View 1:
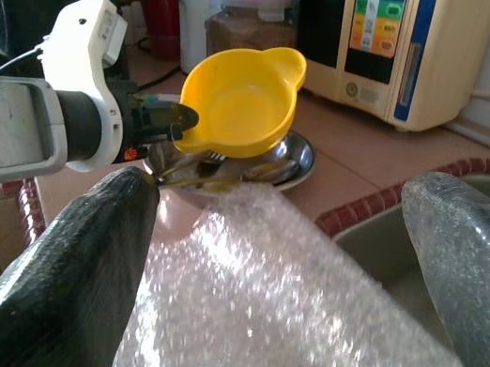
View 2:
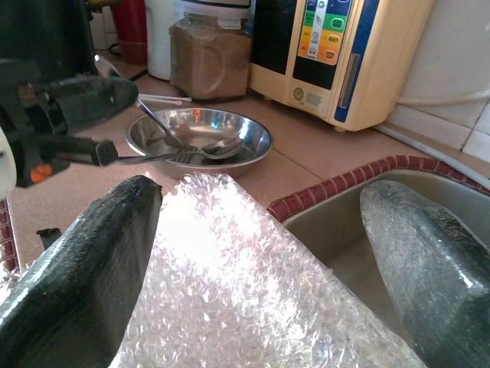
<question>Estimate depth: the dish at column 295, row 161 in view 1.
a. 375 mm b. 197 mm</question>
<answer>a. 375 mm</answer>
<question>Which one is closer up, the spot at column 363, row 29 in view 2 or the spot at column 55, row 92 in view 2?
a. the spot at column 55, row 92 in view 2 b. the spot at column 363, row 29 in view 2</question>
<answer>a. the spot at column 55, row 92 in view 2</answer>
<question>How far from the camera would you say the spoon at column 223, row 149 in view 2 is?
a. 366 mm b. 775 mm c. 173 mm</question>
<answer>a. 366 mm</answer>
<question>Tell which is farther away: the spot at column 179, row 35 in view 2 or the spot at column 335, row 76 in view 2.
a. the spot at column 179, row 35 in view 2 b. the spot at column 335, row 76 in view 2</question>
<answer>a. the spot at column 179, row 35 in view 2</answer>
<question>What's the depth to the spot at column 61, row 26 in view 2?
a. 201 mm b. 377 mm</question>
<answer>b. 377 mm</answer>
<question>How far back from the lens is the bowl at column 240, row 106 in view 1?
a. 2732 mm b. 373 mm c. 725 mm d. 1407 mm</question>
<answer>b. 373 mm</answer>
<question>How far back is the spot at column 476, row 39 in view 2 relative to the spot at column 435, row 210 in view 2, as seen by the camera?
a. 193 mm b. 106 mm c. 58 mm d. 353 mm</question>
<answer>d. 353 mm</answer>
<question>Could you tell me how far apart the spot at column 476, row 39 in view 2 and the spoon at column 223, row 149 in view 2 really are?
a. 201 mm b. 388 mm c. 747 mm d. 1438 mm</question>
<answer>b. 388 mm</answer>
